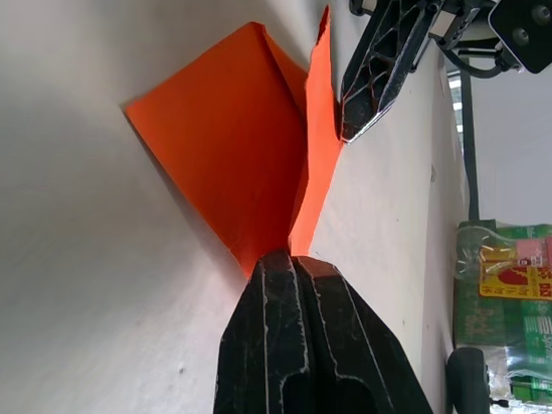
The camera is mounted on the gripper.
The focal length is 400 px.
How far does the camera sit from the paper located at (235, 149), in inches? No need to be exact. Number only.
4
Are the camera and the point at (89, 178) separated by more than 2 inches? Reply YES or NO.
YES.
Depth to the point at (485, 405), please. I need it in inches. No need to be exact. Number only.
14
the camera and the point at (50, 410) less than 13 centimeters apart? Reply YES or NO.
YES.
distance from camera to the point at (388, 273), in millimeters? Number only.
246
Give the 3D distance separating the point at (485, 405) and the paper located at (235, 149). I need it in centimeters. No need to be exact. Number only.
37
